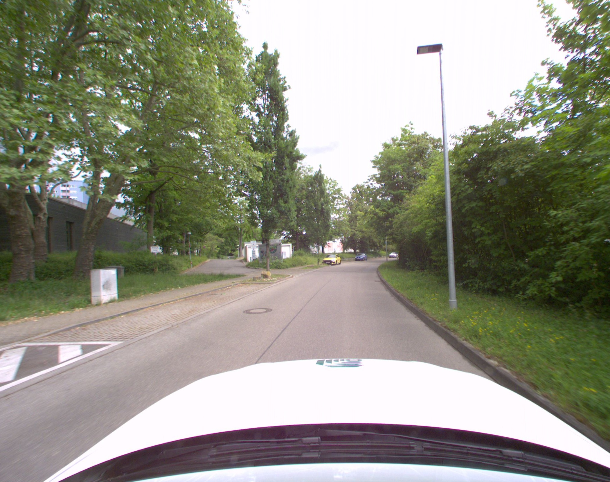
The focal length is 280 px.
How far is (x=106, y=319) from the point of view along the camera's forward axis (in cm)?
737

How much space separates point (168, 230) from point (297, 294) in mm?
25603

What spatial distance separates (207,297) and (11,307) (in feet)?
15.8

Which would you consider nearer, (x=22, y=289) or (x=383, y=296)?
(x=383, y=296)

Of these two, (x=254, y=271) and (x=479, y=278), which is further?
(x=254, y=271)

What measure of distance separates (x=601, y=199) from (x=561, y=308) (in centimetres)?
260

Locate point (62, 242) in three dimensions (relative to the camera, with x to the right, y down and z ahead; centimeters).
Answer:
(-2174, 25, 2825)

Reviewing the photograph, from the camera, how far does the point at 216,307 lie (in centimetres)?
850

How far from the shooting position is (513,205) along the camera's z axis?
752cm

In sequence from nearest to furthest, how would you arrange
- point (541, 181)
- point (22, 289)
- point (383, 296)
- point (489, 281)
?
point (541, 181)
point (489, 281)
point (383, 296)
point (22, 289)

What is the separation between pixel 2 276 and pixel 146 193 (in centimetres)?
1154

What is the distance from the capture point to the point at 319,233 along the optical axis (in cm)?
3163

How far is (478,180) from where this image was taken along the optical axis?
693 cm

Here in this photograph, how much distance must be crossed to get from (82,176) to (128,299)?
4.39 meters

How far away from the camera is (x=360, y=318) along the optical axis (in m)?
6.59

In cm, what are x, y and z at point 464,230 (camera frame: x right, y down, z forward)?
(492, -31, 815)

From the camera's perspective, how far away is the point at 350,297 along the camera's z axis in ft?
32.1

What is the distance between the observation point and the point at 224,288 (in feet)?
44.2

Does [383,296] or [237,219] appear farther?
[237,219]

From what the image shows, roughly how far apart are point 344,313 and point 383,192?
18014mm

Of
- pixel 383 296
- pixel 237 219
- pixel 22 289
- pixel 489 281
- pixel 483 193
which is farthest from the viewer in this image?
pixel 237 219

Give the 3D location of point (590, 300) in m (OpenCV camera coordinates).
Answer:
(5.32, 1.09, 4.65)

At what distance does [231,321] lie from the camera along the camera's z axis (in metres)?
6.69
